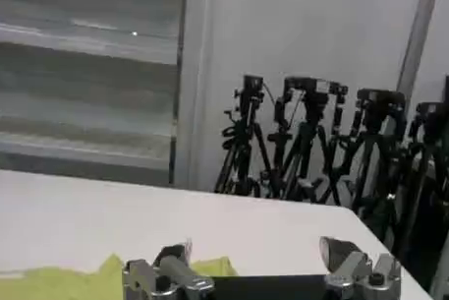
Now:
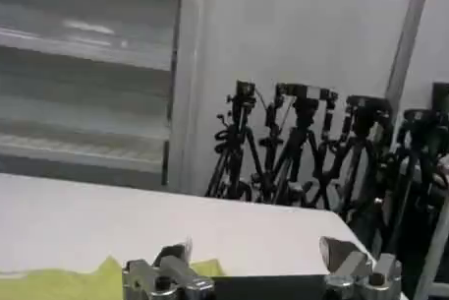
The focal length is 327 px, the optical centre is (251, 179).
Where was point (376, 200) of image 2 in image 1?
[389, 196]
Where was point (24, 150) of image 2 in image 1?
[30, 148]
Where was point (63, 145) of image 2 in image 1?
[69, 142]
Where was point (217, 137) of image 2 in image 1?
[225, 133]
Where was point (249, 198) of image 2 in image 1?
[257, 195]
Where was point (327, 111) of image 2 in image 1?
[337, 105]
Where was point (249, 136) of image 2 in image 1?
[257, 131]
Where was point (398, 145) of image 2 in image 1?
[410, 139]
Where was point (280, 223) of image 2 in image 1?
[291, 220]
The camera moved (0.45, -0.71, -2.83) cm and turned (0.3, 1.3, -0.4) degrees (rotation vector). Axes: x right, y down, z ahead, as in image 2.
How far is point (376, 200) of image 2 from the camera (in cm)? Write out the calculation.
Same point in image 1: (389, 196)
Lens distortion: small
With the camera's turn undone = (389, 196) rotated by (-0.3, -1.3, 0.4) degrees = (380, 198)
Parallax in x = 380 - 376 = 4 px, too small to triangulate
Depth by eye ≈ 128.1 cm
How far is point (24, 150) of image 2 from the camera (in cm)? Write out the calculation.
Same point in image 1: (30, 148)
Lens distortion: small
With the camera's turn undone = (30, 148) rotated by (-0.3, -1.3, 0.4) degrees = (19, 148)
Parallax in x = 19 - 24 = -5 px, too small to triangulate
Depth by eye ≈ 113.2 cm
